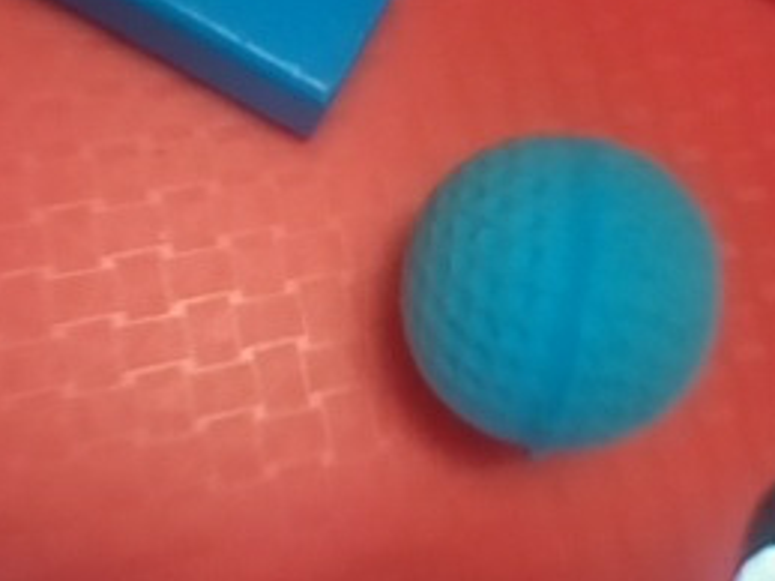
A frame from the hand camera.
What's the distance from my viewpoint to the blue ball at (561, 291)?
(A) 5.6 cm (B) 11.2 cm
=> (B)
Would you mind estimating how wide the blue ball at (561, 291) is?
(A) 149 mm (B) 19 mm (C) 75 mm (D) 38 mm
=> (D)
